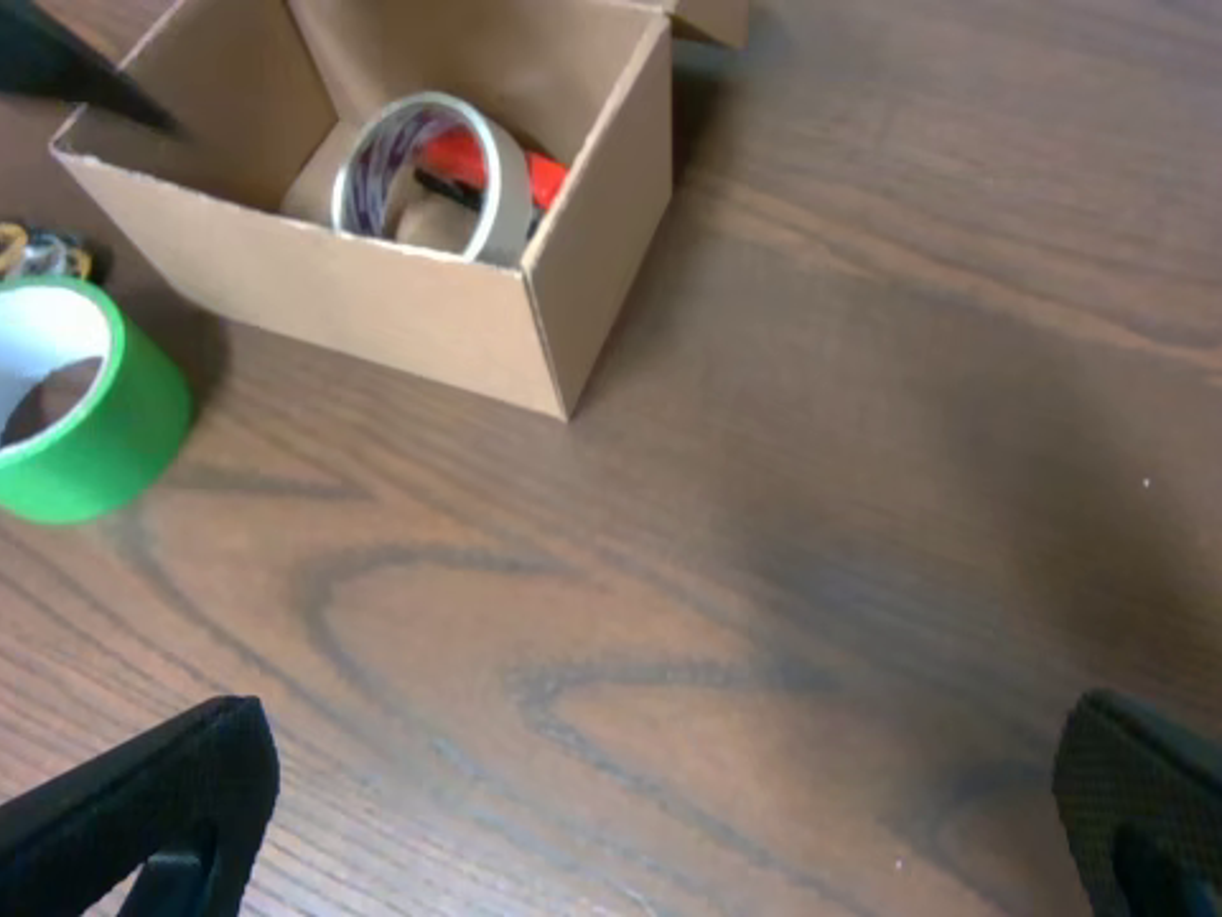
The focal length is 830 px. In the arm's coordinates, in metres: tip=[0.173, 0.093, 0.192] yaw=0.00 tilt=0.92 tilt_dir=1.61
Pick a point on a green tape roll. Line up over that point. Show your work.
Green tape roll: pixel (42, 322)
Going straight down, the gripper lands at: (685, 850)
Offset right in the image ≈ -0.268 m
Offset up in the image ≈ 0.194 m
Image right, in the arm's axes = (cos(yaw), sin(yaw)) = (cos(0.00), sin(0.00)) = (1.000, 0.000)
Image up, in the arm's axes = (-sin(yaw), cos(yaw)) = (0.000, 1.000)
Move = offset right × image right + offset up × image up = -0.268 × (1.000, 0.000) + 0.194 × (0.000, 1.000) = (-0.268, 0.194) m
New position = tip + move = (0.173, 0.093) + (-0.268, 0.194) = (-0.095, 0.287) m
Distance to move = √((-0.268)² + 0.194²) = 0.331 m
Lined up before the move (within 0.02 m)? 0.331 ≥ 0.02, so no
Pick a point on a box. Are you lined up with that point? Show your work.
Box: pixel (273, 72)
Going straight down, the gripper lands at: (685, 850)
Offset right in the image ≈ -0.189 m
Offset up in the image ≈ 0.319 m
Image right, in the arm's axes = (cos(yaw), sin(yaw)) = (cos(0.00), sin(0.00)) = (1.000, 0.000)
Image up, in the arm's axes = (-sin(yaw), cos(yaw)) = (0.000, 1.000)
Move = offset right × image right + offset up × image up = -0.189 × (1.000, 0.000) + 0.319 × (0.000, 1.000) = (-0.189, 0.319) m
New position = tip + move = (0.173, 0.093) + (-0.189, 0.319) = (-0.016, 0.412) m
Distance to move = √((-0.189)² + 0.319²) = 0.371 m
Lined up (within 0.02 m)? 0.371 ≥ 0.02, so no
